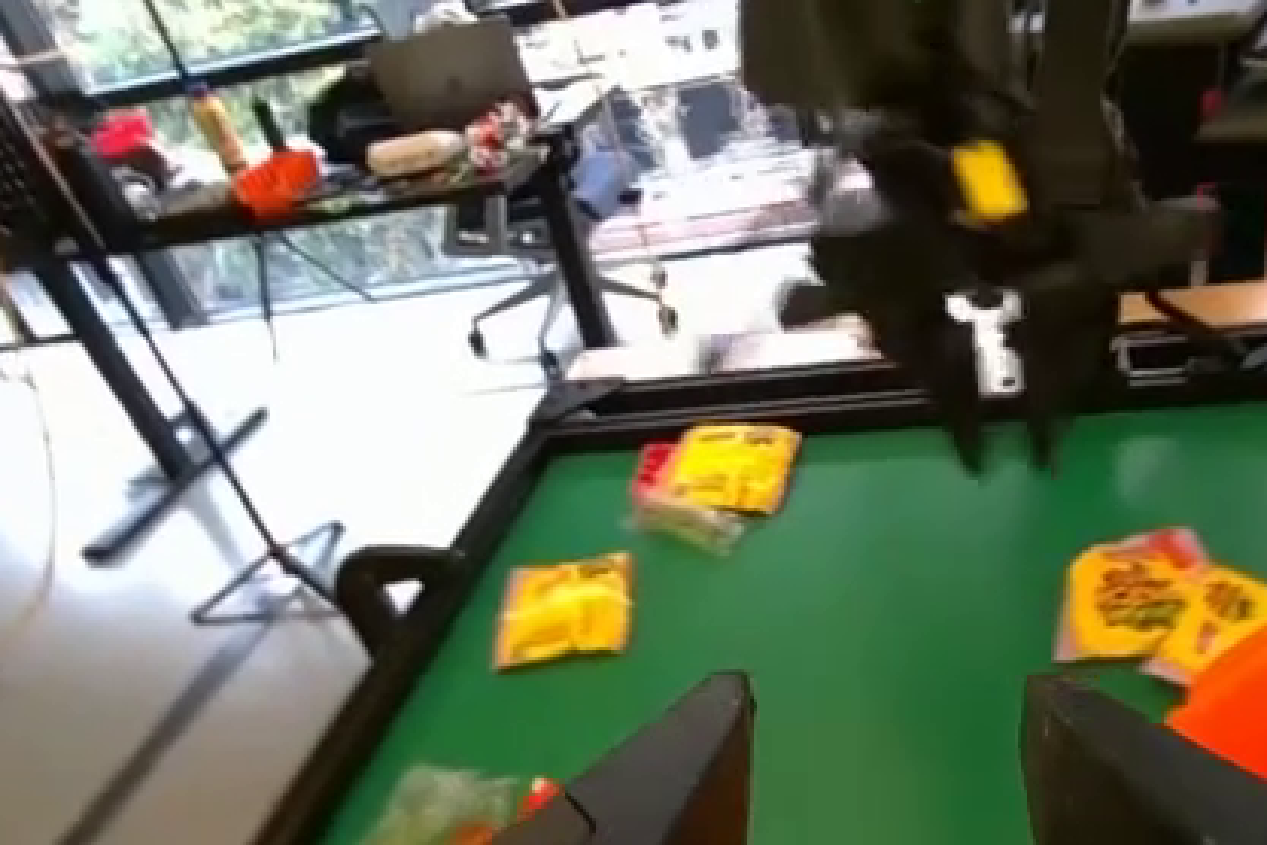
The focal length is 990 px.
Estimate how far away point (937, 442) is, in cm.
61.8
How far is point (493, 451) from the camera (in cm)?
260.7
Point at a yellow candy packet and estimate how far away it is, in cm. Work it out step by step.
Location: (730, 469)
Endpoints: (669, 469), (791, 469)
Apparent size = 791 - 669 = 122 px
Physical size ≈ 7.8 cm
Depth = focal length · physical size / apparent size = 990 · 7.8 / 122 = 63.3 cm
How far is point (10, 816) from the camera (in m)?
1.795
